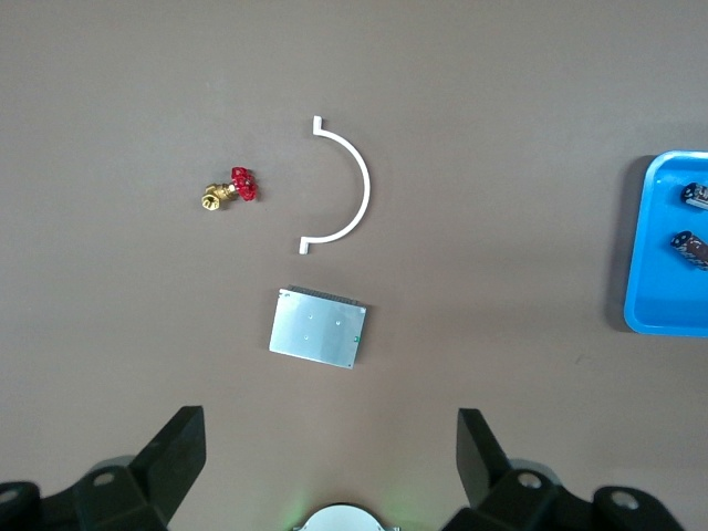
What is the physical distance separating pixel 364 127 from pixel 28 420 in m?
0.736

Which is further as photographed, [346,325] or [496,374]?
[496,374]

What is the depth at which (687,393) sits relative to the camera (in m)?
0.672

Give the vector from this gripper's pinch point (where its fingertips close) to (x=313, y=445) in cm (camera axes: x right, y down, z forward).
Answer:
(-6.2, 22.7, 54.3)

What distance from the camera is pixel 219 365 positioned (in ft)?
2.263

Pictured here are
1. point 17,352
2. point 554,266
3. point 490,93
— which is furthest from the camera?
point 17,352

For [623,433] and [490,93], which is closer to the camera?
[490,93]

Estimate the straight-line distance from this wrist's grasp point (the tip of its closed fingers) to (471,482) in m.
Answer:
0.057

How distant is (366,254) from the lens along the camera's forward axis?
652mm

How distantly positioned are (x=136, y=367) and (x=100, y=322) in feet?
0.305

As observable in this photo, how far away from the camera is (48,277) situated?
0.674 metres

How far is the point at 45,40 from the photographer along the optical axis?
0.614 meters

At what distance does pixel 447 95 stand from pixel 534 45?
137 mm

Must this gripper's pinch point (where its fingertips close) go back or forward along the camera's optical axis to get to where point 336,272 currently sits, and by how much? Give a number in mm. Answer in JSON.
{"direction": "forward", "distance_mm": 494}

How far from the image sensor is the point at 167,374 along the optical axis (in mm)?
695

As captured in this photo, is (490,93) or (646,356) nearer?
(490,93)

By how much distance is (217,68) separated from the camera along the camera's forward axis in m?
0.613

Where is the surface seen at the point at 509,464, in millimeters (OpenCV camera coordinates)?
(41, 53, 115)

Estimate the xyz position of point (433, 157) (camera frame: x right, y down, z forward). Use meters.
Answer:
(0.110, -0.164, 0.625)

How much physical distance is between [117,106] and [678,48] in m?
0.801

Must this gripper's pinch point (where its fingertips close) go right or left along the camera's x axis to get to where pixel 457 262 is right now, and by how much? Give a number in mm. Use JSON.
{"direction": "right", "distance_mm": 162}

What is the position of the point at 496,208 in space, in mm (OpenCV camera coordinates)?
(205, -91, 634)

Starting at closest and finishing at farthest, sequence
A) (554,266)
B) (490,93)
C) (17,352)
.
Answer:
1. (490,93)
2. (554,266)
3. (17,352)

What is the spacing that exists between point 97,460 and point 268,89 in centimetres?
67.5

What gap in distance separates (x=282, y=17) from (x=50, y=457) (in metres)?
0.806

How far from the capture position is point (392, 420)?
696 mm

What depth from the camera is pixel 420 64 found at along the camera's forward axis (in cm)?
60.3
